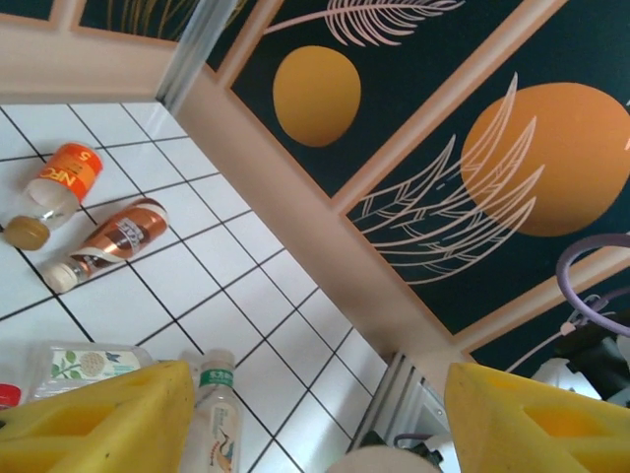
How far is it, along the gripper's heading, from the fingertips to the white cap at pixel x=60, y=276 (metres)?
0.293 m
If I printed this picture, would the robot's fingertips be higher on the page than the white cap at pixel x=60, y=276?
no
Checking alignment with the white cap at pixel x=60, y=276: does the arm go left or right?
left
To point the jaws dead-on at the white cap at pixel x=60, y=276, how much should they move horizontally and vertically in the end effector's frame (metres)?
left 0.283 m, down 0.155 m
